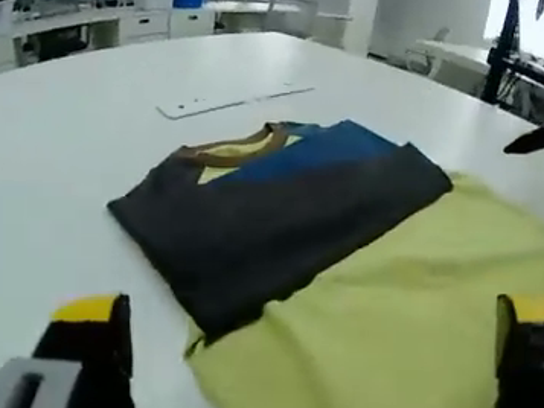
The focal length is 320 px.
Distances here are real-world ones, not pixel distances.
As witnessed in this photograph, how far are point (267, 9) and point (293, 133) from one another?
2.651 meters

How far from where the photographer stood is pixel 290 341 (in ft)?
0.587

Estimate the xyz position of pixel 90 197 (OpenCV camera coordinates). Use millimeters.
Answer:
(-177, -1, 276)

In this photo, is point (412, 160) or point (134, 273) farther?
point (412, 160)

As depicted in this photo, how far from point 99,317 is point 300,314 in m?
0.131

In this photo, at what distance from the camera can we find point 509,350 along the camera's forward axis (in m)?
0.067

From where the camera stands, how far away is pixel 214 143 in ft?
1.210

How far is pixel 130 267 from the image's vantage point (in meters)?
0.219

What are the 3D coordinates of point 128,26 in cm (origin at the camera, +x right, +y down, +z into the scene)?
(-105.9, -120.0, 185.1)

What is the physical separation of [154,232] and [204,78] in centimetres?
43.6

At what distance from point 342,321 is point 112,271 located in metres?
0.164

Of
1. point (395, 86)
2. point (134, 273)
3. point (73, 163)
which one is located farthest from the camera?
point (395, 86)

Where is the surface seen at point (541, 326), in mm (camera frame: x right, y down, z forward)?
(78, 41, 65)

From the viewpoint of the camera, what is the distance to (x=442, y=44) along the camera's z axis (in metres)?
2.079

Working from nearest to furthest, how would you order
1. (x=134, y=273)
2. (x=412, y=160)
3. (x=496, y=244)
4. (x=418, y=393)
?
(x=418, y=393), (x=134, y=273), (x=496, y=244), (x=412, y=160)

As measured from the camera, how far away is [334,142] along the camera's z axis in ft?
1.267

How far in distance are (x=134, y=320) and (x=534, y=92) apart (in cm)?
236.3

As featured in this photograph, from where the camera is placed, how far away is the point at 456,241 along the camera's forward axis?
255 millimetres

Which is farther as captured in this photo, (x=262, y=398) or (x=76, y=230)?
(x=76, y=230)

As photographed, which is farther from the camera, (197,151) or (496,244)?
(197,151)

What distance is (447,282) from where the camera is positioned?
21.9 cm

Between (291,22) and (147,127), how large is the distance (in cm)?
258.3

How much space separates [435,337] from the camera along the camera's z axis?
18.1cm
